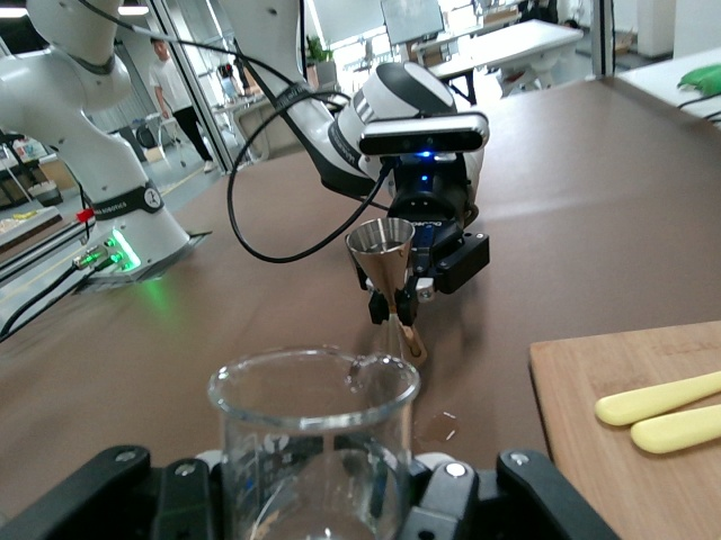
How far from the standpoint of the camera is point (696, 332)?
320 millimetres

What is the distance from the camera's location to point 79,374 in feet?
1.875

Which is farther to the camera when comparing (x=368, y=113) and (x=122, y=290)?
(x=122, y=290)

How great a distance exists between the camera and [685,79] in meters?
0.892

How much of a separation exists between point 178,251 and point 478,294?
659 millimetres

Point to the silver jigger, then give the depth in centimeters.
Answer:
[381, 252], 32.3 centimeters

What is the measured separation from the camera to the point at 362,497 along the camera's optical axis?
3.91 inches

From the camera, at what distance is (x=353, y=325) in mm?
486

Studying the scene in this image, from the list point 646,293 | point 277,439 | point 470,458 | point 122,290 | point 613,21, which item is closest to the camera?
point 277,439

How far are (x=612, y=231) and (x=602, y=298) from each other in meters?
0.134

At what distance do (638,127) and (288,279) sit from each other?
658 mm

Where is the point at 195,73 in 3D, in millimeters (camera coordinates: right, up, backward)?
(-526, 622, -1356)

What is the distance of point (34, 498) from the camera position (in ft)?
1.290

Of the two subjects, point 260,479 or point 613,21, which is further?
point 613,21

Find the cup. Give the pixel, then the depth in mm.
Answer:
(312, 434), 99 mm

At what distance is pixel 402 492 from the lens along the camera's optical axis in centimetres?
10.7

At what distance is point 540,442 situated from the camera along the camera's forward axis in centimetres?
30.0

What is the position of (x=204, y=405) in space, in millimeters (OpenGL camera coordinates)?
(-161, -136, -440)

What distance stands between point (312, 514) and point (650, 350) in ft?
1.027
